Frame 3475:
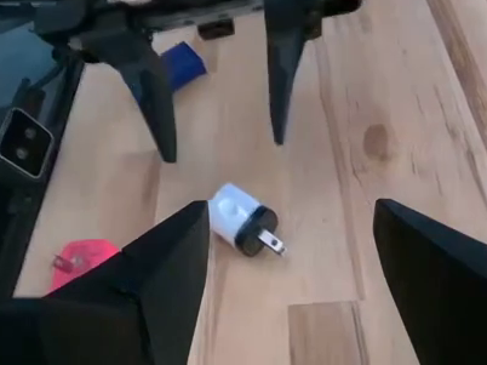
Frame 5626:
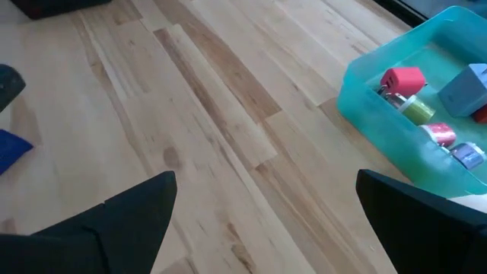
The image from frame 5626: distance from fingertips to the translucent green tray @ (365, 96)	21.9 cm
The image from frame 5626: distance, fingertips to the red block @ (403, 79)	30.3 cm
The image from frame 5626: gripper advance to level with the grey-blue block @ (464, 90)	22.6 cm
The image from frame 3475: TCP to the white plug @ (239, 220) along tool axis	9.8 cm
